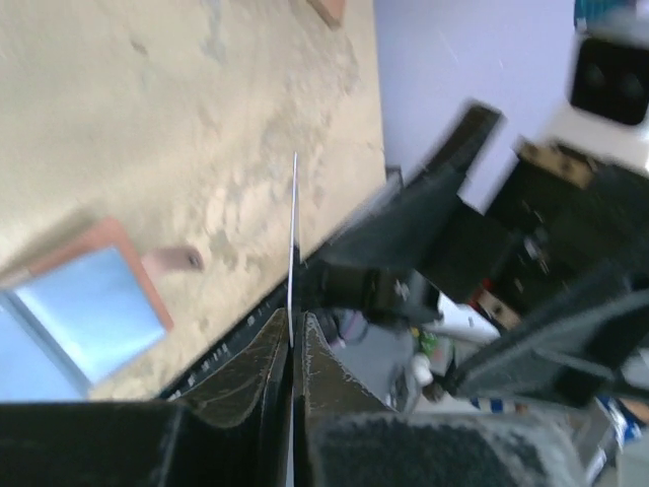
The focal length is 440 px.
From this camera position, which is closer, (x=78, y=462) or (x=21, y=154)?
(x=78, y=462)

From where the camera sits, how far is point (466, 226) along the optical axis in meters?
0.246

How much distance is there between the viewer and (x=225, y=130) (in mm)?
391

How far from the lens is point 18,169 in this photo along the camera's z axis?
0.246 m

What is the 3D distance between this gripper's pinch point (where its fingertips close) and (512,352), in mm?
79

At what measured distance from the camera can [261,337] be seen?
0.374ft

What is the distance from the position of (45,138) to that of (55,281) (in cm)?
8.6

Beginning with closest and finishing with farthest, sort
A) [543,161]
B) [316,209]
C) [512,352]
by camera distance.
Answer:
1. [512,352]
2. [543,161]
3. [316,209]

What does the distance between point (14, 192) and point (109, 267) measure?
6.6cm

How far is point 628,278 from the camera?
166mm

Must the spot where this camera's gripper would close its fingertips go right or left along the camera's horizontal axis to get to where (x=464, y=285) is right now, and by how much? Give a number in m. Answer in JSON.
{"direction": "right", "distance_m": 0.087}

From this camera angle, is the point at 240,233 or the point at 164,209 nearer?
the point at 164,209

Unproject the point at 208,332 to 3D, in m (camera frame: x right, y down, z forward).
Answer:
(-0.108, 0.082, 0.402)

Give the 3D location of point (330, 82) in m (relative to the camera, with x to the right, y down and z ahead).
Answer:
(0.007, -0.199, 0.542)

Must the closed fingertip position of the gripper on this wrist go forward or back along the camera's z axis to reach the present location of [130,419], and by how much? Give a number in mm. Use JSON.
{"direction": "back", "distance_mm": 116}

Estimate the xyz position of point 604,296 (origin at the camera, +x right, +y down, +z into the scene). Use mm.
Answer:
(105, 20, 163)

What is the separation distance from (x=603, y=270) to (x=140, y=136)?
0.969 feet

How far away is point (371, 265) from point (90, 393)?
21.8cm

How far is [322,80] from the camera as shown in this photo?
52.8 centimetres

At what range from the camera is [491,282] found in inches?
9.51

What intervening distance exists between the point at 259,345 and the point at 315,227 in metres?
0.449

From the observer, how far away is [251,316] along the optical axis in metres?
0.459

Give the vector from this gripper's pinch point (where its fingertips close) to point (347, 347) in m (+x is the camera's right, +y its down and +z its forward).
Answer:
(0.044, 0.133, 0.516)

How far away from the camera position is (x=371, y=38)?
2.074 feet

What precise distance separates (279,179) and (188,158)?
132mm

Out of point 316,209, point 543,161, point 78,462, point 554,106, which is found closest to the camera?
point 78,462

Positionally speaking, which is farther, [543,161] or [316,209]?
[316,209]
